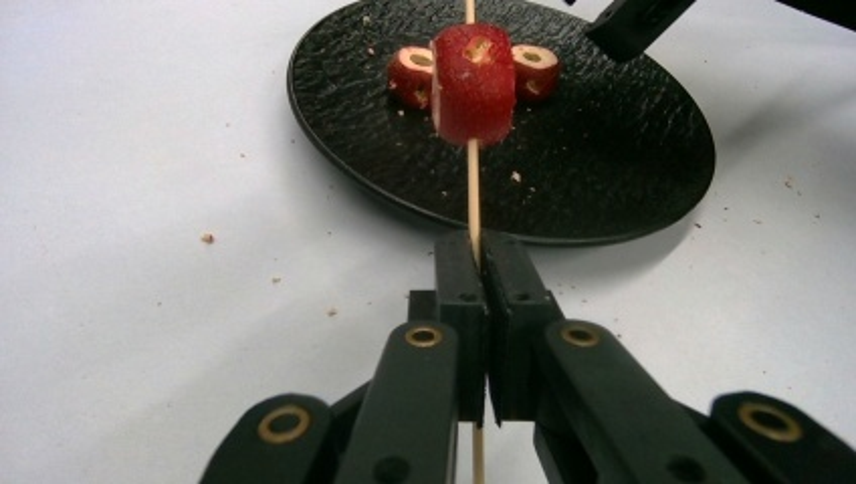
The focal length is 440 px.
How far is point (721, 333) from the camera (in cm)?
16.6
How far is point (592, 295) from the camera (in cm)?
17.0
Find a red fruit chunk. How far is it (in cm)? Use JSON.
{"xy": [473, 63], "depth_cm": 8.5}
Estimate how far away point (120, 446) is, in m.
0.117
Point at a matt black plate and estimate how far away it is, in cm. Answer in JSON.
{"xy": [604, 150], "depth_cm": 21.2}
